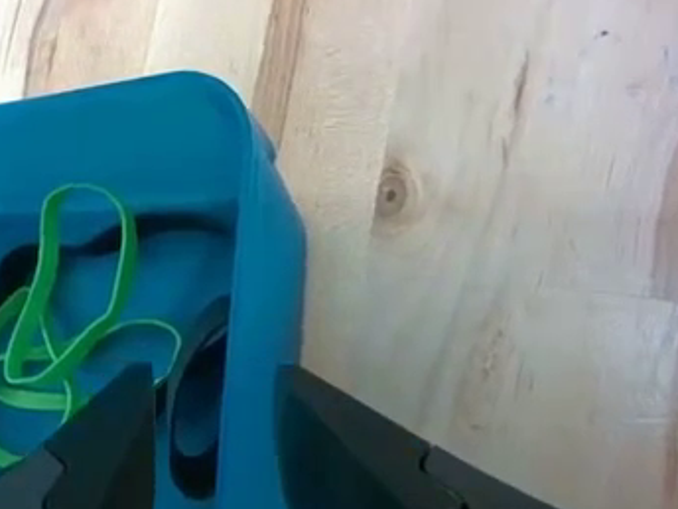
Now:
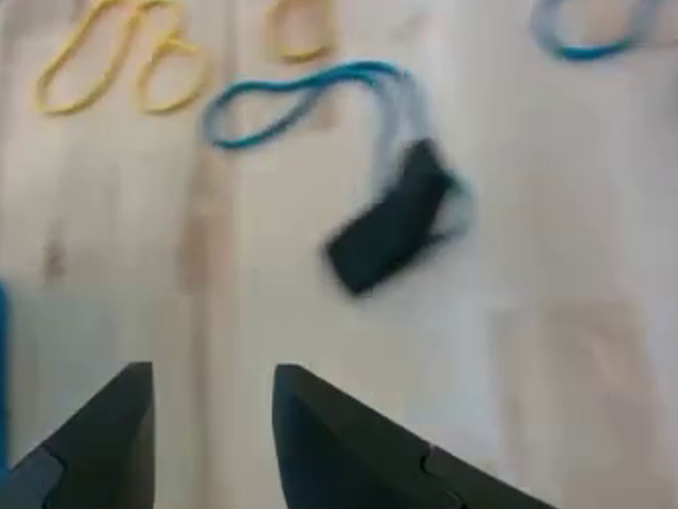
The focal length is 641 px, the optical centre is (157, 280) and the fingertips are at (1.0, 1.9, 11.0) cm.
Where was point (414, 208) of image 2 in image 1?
out of view
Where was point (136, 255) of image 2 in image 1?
[559, 217]
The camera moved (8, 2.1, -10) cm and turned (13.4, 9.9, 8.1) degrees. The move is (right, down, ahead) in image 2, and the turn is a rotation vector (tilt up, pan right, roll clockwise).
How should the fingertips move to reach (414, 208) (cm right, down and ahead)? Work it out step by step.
Same point in image 1: out of view, so can't triangulate
Depth by eye ≈ 22.1 cm
Right of the camera = (x - centre x) * depth / focal length = (414 - 157) * 22.1 / 641 = 8.9 cm
Down from the camera = (y - centre y) * depth / focal length = (208 - 280) * 22.1 / 641 = -2.5 cm
From the fingertips = (right, down, depth) - fingertips = (8.9, -2.5, 22.1) - (1.0, 1.9, 11.0) = (7.9, -4.4, 11.1) cm
Between the fingers? no
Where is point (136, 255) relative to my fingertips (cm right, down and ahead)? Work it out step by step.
Same point in image 1: (559, 217)
Lens distortion: small
Without the rotation = (559, 217) rotated by (-13.4, -9.9, -8.1) degrees = (416, 323)
Parallax in x = 416 - 136 = 280 px
Pixels from centre = 416 - 157 = 259 px
Depth = (focal length * move right - pixels from centre * move ahead) / parallax = (641 * 8 - 259 * (-10)) / 280 = (5128 - (-2590)) / 280 = 7718 / 280 = 27.6 cm
Right of the camera = (x - centre x) * depth / focal length = (136 - 157) * 27.6 / 641 = -0.9 cm
Down from the camera = (y - centre y) * depth / focal length = (255 - 280) * 27.6 / 641 = -1.1 cm
From the fingertips = (right, down, depth) - fingertips = (-0.9, -1.1, 27.6) - (1.0, 1.9, 11.0) = (-1.9, -3.0, 16.6) cm
Between the fingers? no
